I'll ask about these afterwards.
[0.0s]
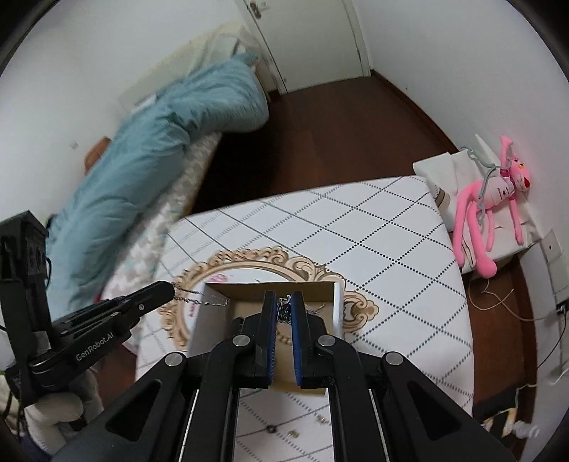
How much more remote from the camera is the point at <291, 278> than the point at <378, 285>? 2.0 in
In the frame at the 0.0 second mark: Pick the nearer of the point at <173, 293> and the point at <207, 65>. the point at <173, 293>
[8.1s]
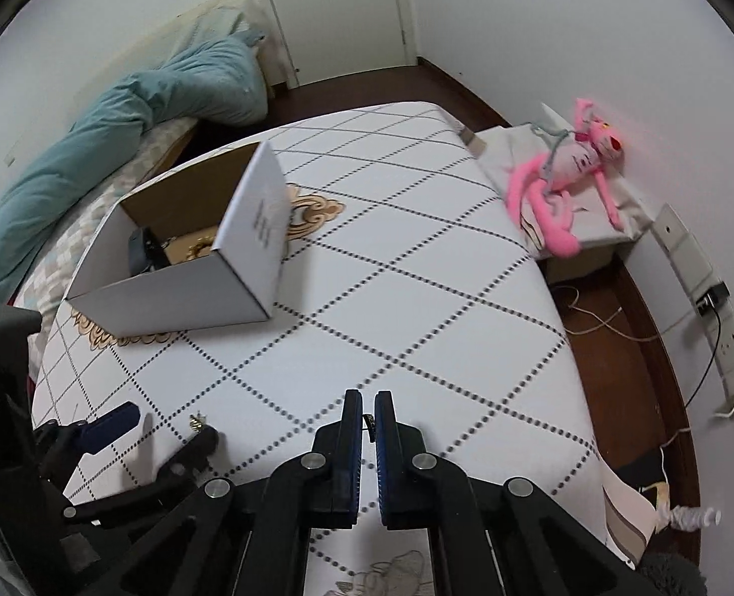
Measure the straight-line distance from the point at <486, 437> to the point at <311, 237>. 7.4 in
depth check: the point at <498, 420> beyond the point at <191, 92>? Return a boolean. false
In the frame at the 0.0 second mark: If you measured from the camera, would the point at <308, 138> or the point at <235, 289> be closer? the point at <235, 289>
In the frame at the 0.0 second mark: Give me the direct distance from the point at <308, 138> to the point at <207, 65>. 49.5 in
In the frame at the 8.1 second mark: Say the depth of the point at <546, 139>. 25.2 in
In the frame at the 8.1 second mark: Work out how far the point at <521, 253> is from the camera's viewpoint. 7.8 in
